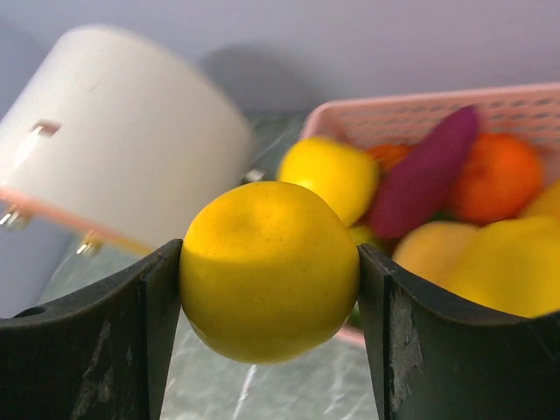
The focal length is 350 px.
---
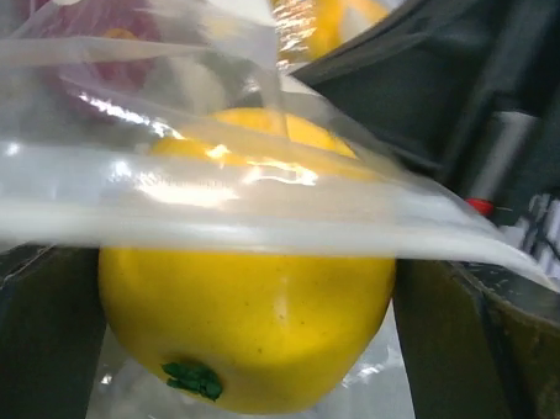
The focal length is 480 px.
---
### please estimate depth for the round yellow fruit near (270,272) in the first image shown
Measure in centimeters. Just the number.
10.9

